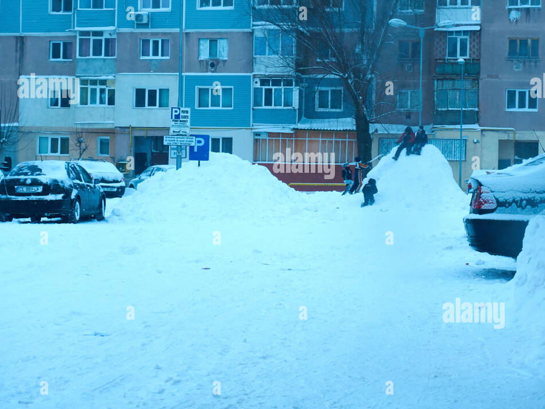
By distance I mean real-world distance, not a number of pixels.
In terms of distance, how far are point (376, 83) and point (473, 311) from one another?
3994 cm

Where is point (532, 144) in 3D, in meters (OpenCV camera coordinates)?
(15.16, -3.47, 45.98)

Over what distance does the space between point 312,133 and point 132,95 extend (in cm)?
1149

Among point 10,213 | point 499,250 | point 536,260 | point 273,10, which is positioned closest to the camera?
point 536,260

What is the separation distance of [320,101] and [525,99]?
12078 mm

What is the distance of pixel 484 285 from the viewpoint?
9721 mm

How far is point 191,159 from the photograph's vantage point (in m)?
25.4

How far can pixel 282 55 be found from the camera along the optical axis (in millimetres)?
45310

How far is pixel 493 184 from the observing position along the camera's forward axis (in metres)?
10.2

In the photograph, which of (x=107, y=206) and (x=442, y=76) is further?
(x=442, y=76)

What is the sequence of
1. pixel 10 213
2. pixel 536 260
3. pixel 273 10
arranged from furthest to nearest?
pixel 273 10, pixel 10 213, pixel 536 260

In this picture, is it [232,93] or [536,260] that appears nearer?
[536,260]

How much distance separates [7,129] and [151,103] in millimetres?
8980

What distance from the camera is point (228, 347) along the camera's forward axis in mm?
6410

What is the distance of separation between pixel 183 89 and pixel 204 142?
2311 centimetres

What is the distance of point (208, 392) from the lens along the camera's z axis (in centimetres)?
508

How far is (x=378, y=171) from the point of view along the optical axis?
27.1m

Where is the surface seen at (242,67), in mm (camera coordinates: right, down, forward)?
(-1820, -8360, 48628)

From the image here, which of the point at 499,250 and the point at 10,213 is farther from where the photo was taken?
the point at 10,213

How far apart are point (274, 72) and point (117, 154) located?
440 inches

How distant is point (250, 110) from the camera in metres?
48.4

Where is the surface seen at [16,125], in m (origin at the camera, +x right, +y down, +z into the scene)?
(-16.08, -4.99, 50.94)

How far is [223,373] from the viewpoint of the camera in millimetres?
5578
